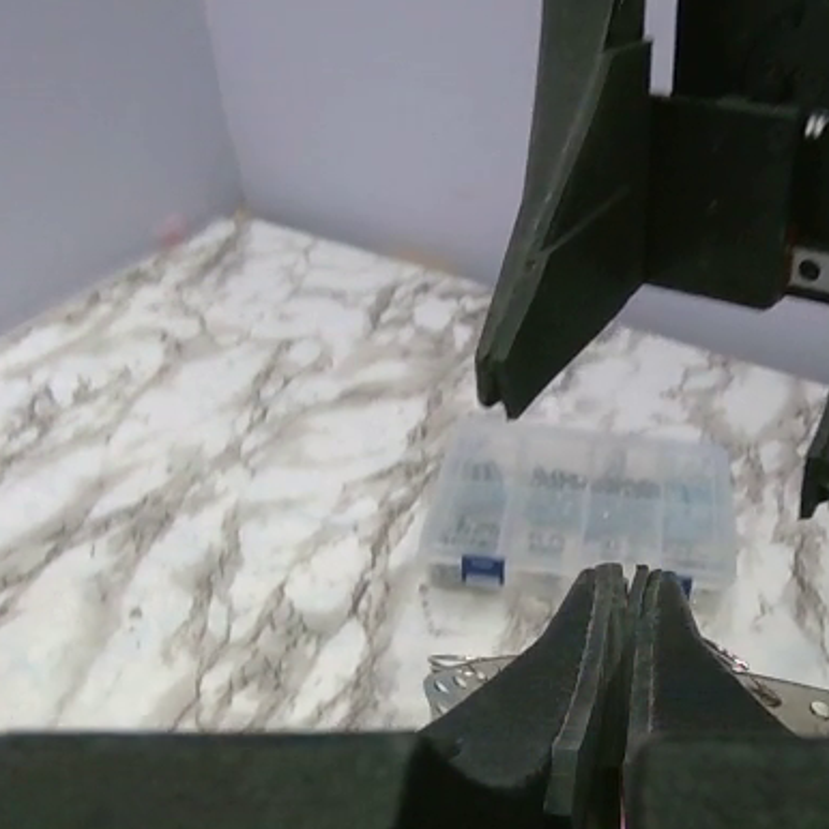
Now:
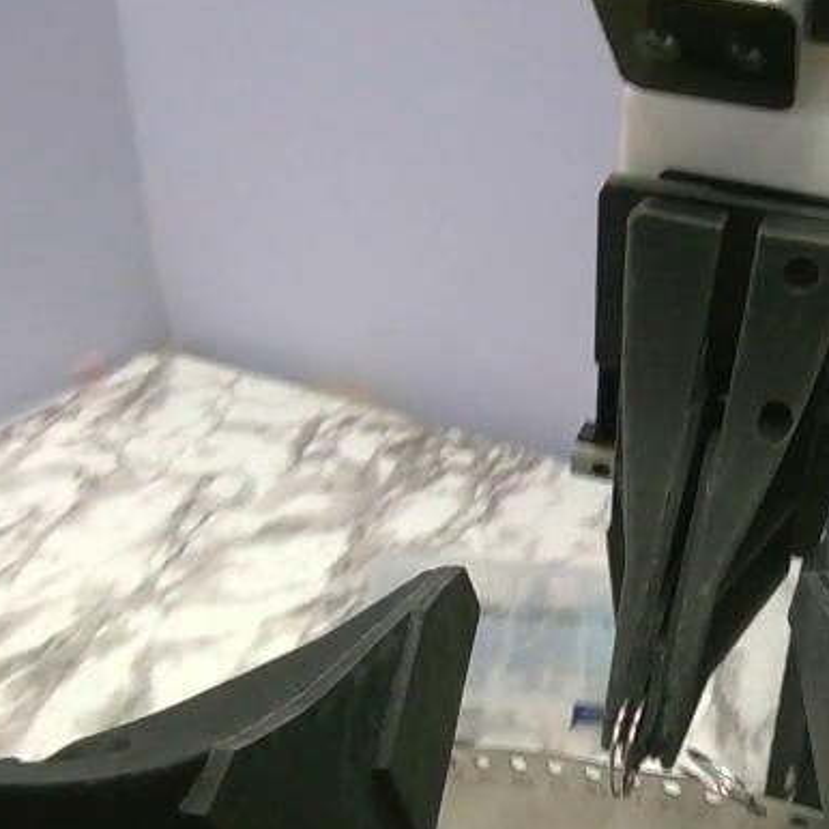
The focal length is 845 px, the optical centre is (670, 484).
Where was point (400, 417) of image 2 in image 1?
[475, 286]
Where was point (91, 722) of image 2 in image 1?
[187, 574]
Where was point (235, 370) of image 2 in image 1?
[310, 237]
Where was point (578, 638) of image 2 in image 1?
[656, 511]
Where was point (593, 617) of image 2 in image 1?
[672, 489]
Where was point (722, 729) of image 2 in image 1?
[802, 604]
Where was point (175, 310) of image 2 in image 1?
[249, 174]
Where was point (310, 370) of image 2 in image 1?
[384, 236]
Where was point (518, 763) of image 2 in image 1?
moved
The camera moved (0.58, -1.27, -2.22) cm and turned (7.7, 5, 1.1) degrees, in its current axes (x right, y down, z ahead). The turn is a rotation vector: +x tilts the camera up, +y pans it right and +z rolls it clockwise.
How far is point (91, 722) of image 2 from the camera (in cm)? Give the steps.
Match in image 1: (187, 574)
Lens distortion: too large to triangulate
Estimated depth ≈ 50.5 cm
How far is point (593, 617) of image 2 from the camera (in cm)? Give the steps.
Match in image 1: (672, 489)
Lens distortion: small
Without the rotation = (672, 489) rotated by (-7.7, -5, -1.1) degrees = (599, 604)
Parallax in y = 604 - 617 = -13 px
Pixels from centre = 604 - 484 = 120 px
Depth = (focal length * move down - pixels from centre * move ahead) / parallax = (845 * (-1.27) - 120 * (-2.22)) / (-13) = (-1073.15 - (-266.4)) / (-13) = -806.75 / (-13) = 62.1 cm
